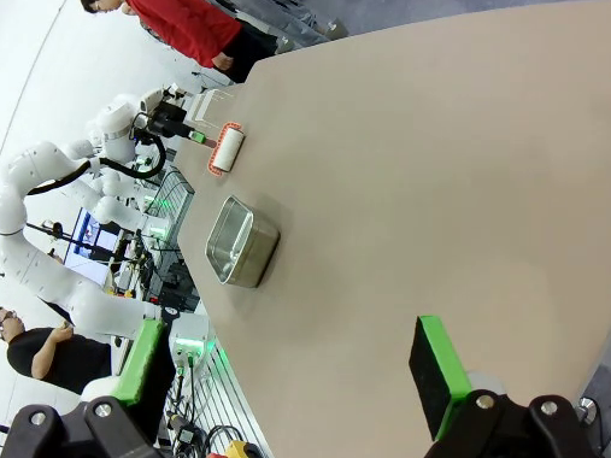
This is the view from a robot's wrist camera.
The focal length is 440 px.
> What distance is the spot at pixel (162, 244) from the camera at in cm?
215.4
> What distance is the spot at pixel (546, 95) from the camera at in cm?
34.3
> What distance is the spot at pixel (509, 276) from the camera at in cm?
32.7
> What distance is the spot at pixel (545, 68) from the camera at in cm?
35.1
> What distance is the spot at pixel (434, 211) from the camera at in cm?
42.6
